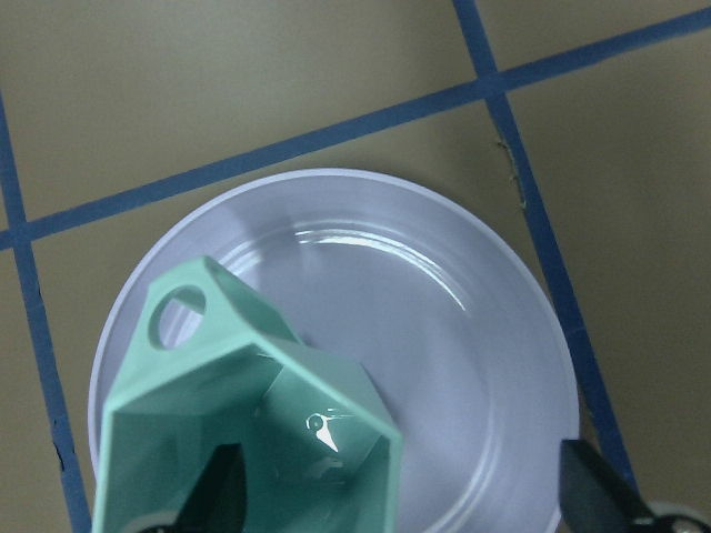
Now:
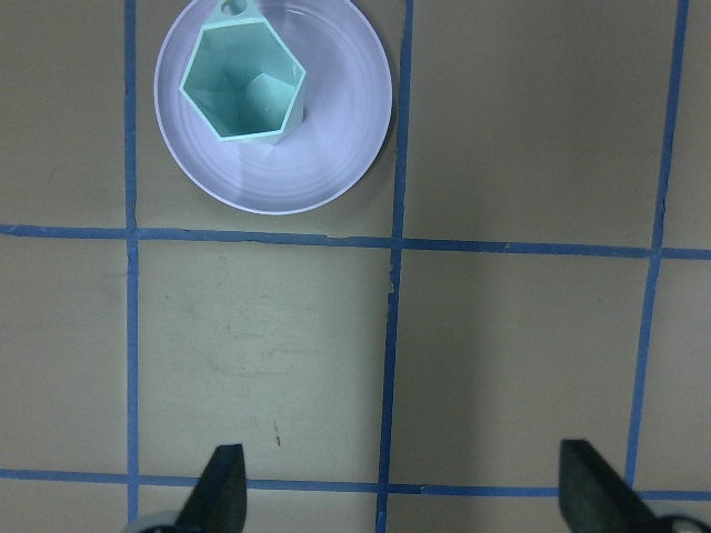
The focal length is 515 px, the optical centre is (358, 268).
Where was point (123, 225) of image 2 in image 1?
out of view
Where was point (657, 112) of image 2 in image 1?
out of view
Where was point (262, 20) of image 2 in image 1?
[249, 337]
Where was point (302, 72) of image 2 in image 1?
[387, 426]
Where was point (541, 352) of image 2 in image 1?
out of view
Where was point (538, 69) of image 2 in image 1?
out of view
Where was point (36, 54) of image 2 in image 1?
out of view
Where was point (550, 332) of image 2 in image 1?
out of view
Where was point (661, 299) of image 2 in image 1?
out of view
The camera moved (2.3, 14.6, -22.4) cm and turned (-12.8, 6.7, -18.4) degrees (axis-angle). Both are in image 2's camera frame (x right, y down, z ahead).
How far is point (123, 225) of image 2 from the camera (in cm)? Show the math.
Same point in image 1: out of view, so can't triangulate
Depth by eye ≈ 47.2 cm
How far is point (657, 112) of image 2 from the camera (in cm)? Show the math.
Same point in image 1: out of view, so can't triangulate
Depth by eye ≈ 46.5 cm
